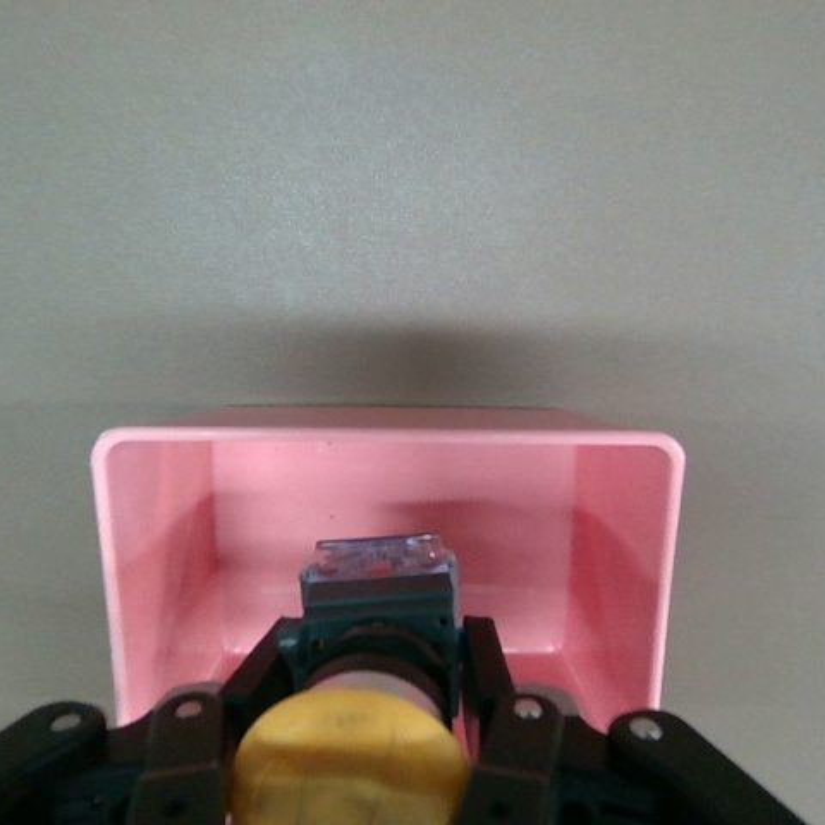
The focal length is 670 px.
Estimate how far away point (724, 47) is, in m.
0.214
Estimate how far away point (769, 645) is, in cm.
25.7
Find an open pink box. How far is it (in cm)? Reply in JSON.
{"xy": [633, 518], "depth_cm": 19.1}
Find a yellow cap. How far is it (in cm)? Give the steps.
Location: (349, 757)
Endpoints: (236, 755), (463, 755)
Span in pixels = 463 − 236 = 227 px
Physical span ≈ 3.5 cm
Depth = focal length × physical span ÷ span in pixels = 670 × 3.5 ÷ 227 = 10.3 cm
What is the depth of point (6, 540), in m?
0.234
